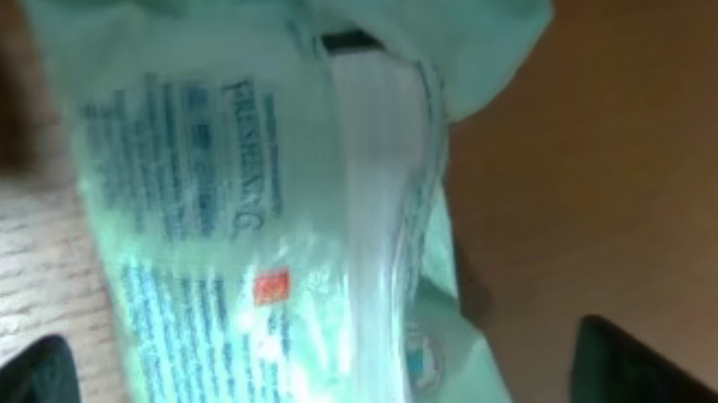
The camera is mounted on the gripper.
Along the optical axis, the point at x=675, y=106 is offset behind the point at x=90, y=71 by 91 mm.
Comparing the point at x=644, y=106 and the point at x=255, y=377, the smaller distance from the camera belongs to the point at x=255, y=377.
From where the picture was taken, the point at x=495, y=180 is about 161 mm away.
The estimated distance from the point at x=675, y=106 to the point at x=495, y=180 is 55 mm.
